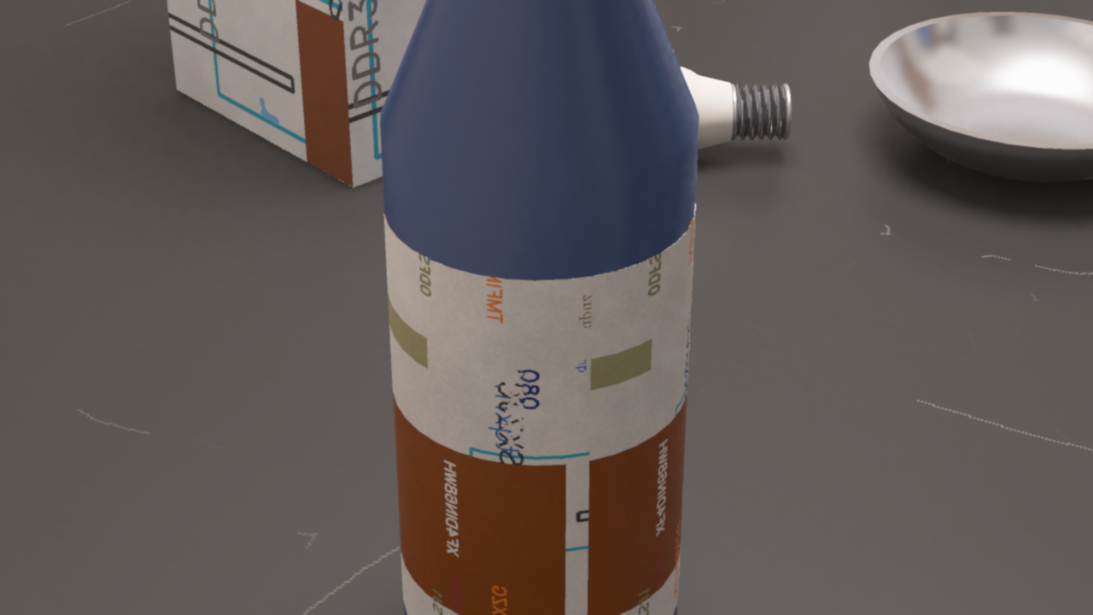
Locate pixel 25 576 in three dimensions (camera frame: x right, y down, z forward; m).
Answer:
(-0.109, 0.056, 0.400)

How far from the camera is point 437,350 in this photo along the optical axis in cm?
32.1

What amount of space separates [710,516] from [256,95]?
22.3cm

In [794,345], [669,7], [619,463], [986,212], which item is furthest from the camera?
[669,7]

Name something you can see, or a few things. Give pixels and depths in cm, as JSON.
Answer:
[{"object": "bowl", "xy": [995, 91], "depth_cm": 59.3}]

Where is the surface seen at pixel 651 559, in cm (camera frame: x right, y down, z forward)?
(1.9, 4.6, 34.8)

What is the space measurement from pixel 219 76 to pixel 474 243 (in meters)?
0.30

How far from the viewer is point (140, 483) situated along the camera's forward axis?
428mm

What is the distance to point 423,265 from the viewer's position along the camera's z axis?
315mm

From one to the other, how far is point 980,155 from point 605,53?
257mm

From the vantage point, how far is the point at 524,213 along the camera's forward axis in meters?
0.30

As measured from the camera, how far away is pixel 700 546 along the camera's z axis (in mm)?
408

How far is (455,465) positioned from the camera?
13.03 inches

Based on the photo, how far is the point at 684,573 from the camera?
40.0cm

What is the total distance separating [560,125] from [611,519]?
0.08 meters

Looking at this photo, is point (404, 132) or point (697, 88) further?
point (697, 88)

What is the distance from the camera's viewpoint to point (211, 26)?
1.886 ft

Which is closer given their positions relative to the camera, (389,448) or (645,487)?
(645,487)
